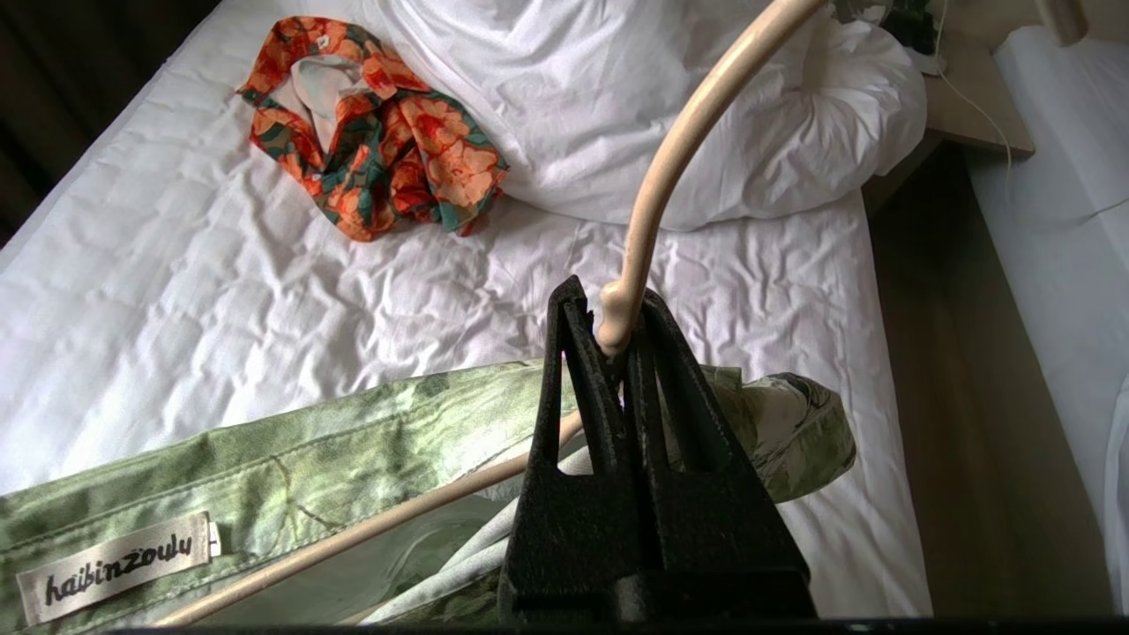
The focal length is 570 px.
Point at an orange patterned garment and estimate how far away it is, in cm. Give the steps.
Position in the image: (401, 161)
Opposite edges: (314, 200), (415, 75)
Apparent size = sqrt((415 - 314)^2 + (200 - 75)^2) = 161 px
Real size ≈ 22.4 cm
Depth = focal length * real size / apparent size = 570 * 22.4 / 161 = 79.3 cm
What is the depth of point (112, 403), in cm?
61.1
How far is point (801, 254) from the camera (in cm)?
87.7
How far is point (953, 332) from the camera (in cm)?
156.6
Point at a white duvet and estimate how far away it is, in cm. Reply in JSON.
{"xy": [201, 316], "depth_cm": 68.1}
